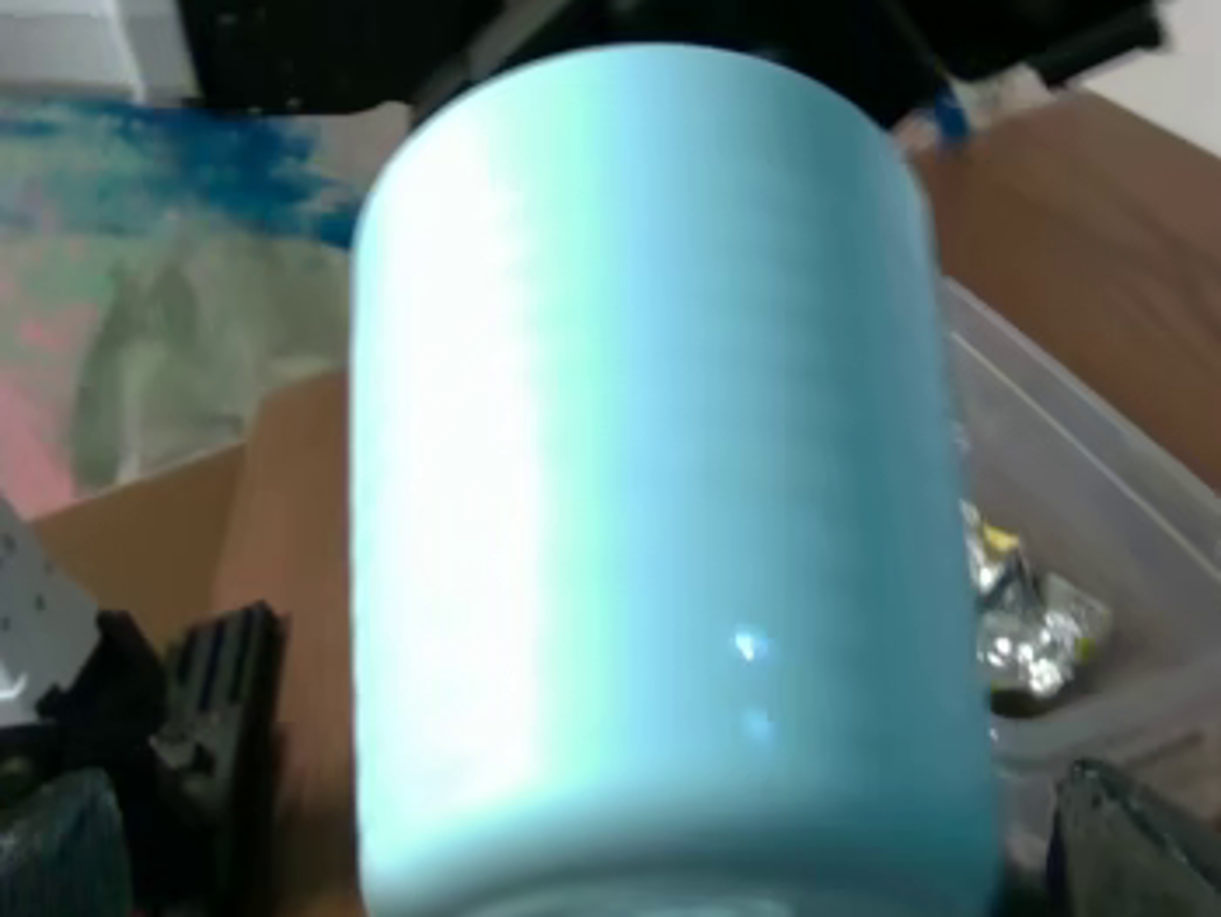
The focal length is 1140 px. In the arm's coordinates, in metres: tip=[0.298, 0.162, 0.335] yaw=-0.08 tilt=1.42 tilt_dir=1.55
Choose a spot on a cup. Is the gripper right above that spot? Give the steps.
Cup: pixel (671, 458)
Going straight down, the gripper lands at: (587, 866)
Error right in the picture: about 0.015 m
Error up in the picture: about 0.022 m
Picture right, in the arm's axes = (cos(yaw), sin(yaw)) = (cos(-0.08), sin(-0.08)) = (0.997, -0.080)
Picture up, in the arm's axes = (-sin(yaw), cos(yaw)) = (0.080, 0.997)
Move = error right * picture right + error up * picture up = 0.015 * (0.997, -0.080) + 0.022 * (0.080, 0.997) = (0.017, 0.021) m
New position = tip + move = (0.298, 0.162) + (0.017, 0.021) = (0.315, 0.183) m
Length of the move = sqrt(0.017^2 + 0.021^2) = 0.027 m
Lined up (within 0.02 m)? 0.027 >= 0.02, so no
